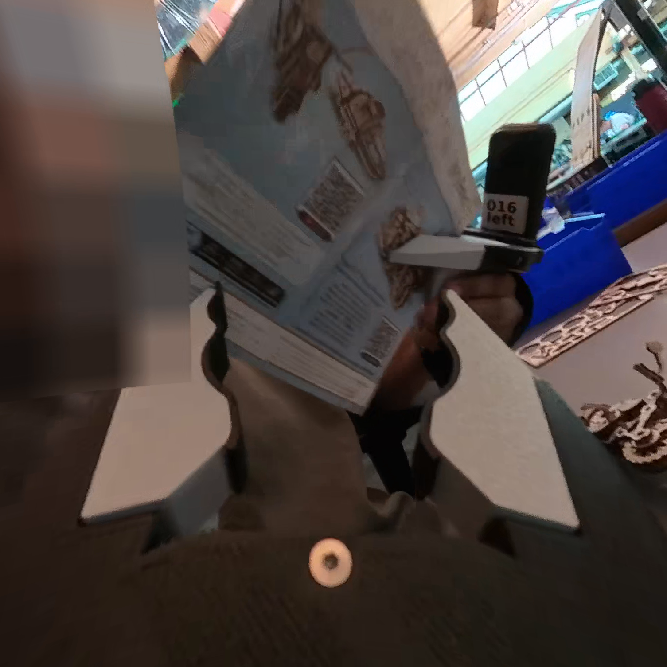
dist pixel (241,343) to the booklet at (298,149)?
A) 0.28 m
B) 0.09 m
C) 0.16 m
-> B)
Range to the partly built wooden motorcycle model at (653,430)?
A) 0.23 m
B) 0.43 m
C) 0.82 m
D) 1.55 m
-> A)
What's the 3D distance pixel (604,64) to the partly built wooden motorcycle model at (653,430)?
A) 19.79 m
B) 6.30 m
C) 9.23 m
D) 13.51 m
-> B)
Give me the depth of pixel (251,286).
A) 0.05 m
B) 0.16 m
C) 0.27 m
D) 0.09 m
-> B)
